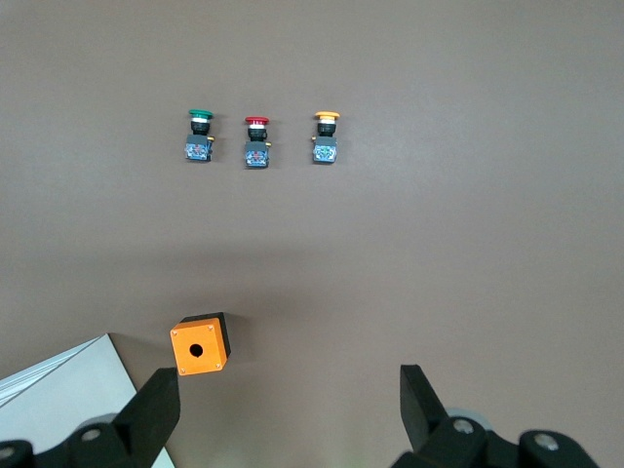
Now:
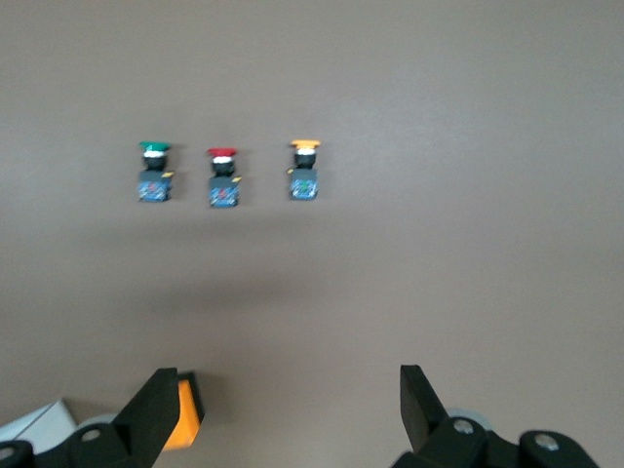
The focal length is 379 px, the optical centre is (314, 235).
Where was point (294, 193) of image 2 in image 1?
[316, 157]
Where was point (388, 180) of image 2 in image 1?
[396, 149]
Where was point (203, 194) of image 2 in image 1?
[239, 157]
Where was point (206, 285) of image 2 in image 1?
[237, 236]
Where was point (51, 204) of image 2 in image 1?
[110, 162]
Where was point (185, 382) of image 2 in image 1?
[216, 320]
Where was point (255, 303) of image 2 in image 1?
[279, 253]
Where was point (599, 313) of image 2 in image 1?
[578, 272]
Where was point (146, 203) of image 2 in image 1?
[192, 162]
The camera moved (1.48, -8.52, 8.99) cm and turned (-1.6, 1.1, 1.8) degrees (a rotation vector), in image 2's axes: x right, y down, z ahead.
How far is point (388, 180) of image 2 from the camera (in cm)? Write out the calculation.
Same point in image 1: (396, 149)
Lens distortion: small
With the camera's turn undone = (396, 149) rotated by (1.6, -1.1, -1.8) degrees = (386, 136)
Parallax in y = 136 − 180 = -44 px
Pixels from centre = 136 − 235 = -99 px
Depth = (focal length × move down − pixels from centre × move ahead) / parallax = (379 × (-8.52) − (-99) × 8.99) / (-44) = (-3229.08 − (-890.01)) / (-44) = -2339.07 / (-44) = 53.2 cm
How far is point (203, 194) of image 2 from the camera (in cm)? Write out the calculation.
Same point in image 1: (239, 157)
Lens distortion: small
With the camera's turn undone = (239, 157) rotated by (1.6, -1.1, -1.8) degrees = (228, 148)
Parallax in y = 148 − 194 = -46 px
Pixels from centre = 148 − 235 = -87 px
Depth = (focal length × move down − pixels from centre × move ahead) / parallax = (379 × (-8.52) − (-87) × 8.99) / (-46) = (-3229.08 − (-782.13)) / (-46) = -2446.95 / (-46) = 53.2 cm
